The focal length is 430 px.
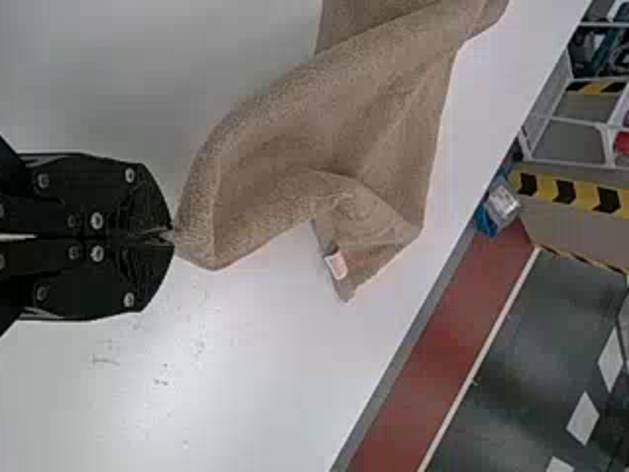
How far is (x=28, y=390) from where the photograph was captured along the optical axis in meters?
0.264

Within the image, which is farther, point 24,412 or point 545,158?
point 545,158

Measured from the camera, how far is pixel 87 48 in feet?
0.814

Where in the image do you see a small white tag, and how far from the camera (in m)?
(337, 264), 0.401 m

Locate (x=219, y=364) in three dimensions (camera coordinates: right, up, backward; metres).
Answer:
(-0.079, -0.106, -0.353)

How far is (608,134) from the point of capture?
1.794m

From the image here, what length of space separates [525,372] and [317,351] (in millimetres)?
3811

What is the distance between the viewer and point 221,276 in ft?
1.094

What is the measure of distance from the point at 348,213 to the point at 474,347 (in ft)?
8.728

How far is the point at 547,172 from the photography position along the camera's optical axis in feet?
7.173

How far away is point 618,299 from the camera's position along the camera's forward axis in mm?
5340

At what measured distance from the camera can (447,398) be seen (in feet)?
8.771

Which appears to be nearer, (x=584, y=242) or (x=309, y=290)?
(x=309, y=290)

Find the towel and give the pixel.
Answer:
(285, 148)

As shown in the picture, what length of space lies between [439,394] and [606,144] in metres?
1.628

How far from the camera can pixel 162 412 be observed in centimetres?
32.8

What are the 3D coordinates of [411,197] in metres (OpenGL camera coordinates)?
(0.094, 0.037, -0.412)

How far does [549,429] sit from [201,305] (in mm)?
5790

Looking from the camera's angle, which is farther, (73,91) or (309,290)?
(309,290)
